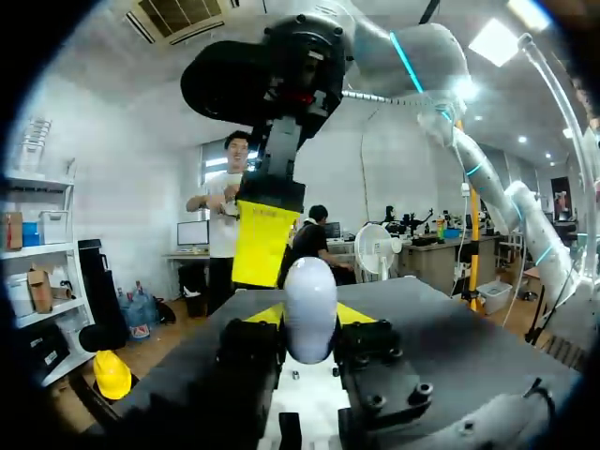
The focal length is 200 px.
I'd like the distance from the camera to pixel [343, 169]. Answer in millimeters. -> 2832 mm
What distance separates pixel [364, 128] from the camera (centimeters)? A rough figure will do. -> 275 cm
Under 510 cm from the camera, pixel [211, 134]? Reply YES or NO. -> YES
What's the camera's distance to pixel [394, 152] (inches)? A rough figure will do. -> 107 in
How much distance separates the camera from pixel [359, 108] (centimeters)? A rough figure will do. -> 272 cm
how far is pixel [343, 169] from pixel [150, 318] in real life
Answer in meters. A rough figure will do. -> 3.14 m
